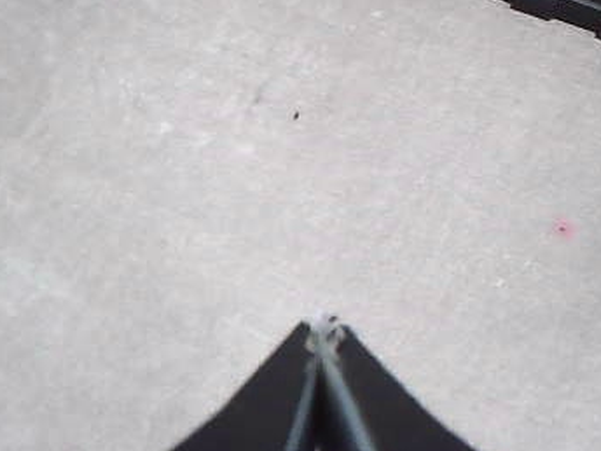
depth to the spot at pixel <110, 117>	456 millimeters
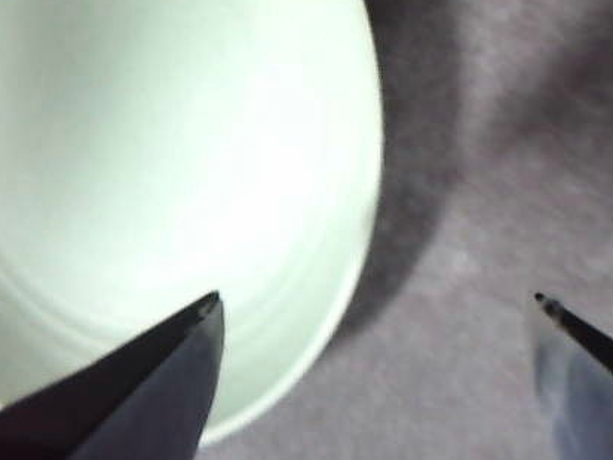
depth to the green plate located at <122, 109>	215 millimeters
